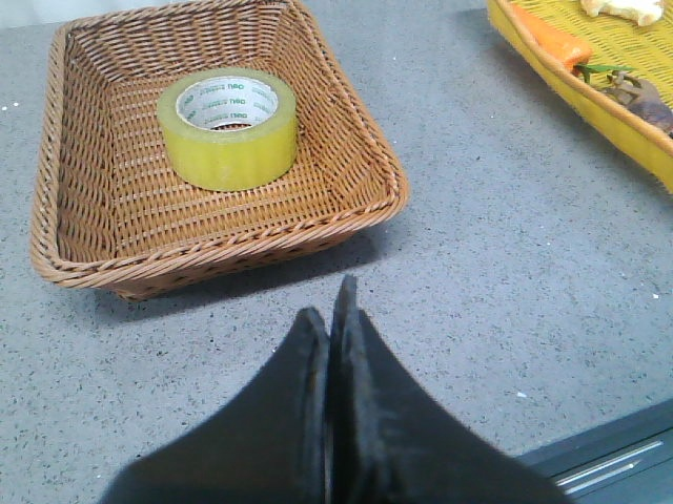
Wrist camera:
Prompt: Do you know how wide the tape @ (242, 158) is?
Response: 4.0in

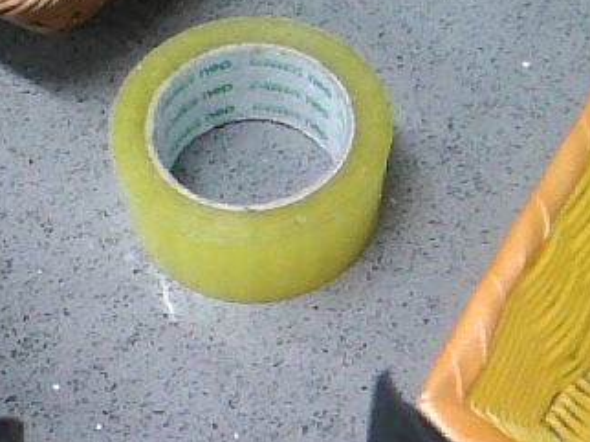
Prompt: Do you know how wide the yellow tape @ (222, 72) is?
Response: 4.0in

